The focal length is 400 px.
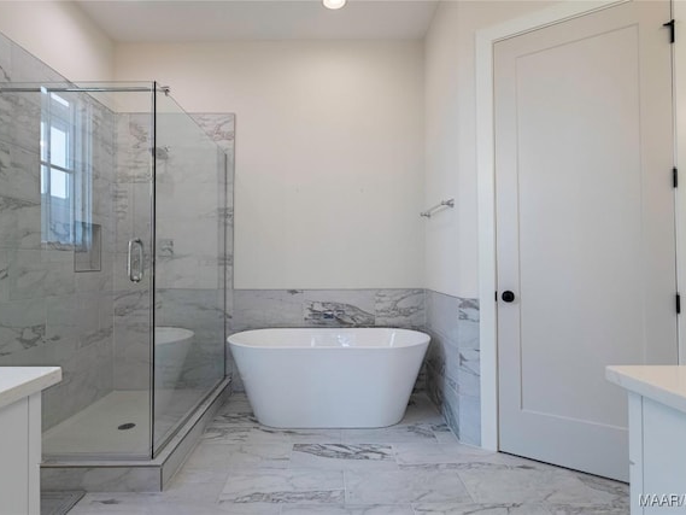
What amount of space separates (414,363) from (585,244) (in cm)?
114

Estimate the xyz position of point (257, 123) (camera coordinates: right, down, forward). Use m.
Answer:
(-0.68, -1.05, 3.13)

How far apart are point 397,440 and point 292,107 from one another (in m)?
2.48

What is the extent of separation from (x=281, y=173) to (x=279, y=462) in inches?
80.3

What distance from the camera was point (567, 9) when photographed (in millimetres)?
1977

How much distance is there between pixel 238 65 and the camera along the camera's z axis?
312 cm

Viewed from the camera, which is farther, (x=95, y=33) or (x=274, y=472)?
(x=95, y=33)

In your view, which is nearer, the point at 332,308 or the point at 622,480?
the point at 622,480

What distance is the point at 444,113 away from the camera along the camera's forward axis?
102 inches

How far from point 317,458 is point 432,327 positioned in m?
1.26

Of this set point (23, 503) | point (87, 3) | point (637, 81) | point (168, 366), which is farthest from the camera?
point (87, 3)

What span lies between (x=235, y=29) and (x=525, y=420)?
10.5ft

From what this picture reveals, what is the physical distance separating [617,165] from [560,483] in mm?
1487

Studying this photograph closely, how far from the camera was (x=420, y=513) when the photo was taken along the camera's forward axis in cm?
163

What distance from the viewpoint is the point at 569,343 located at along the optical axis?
1.99 metres

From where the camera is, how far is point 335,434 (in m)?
2.38

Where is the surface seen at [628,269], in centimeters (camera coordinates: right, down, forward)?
(131, 6, 188)

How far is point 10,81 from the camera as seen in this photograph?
197 cm

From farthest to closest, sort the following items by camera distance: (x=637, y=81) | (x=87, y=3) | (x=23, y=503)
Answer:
1. (x=87, y=3)
2. (x=637, y=81)
3. (x=23, y=503)

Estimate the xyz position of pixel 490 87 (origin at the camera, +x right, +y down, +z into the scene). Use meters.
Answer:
(0.78, -0.90, 2.15)

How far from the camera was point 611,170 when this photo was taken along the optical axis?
1905 mm

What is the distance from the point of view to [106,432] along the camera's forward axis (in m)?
2.09

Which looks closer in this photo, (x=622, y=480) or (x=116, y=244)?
(x=622, y=480)
